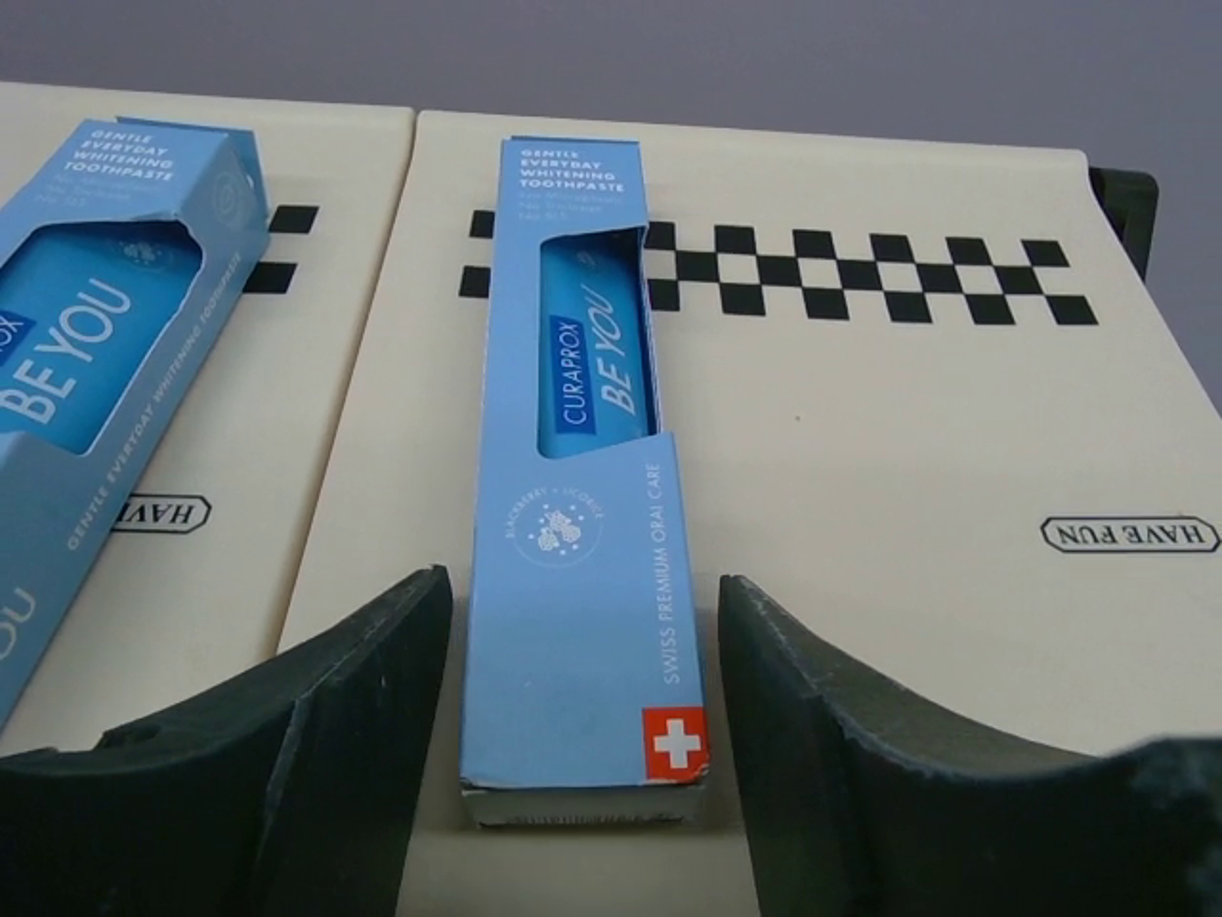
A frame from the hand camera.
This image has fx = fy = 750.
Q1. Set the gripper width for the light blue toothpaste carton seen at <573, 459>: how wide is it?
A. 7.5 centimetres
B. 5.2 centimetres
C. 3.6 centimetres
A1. C.

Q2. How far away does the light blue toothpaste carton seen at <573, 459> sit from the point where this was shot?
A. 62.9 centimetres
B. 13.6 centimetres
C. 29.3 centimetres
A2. B.

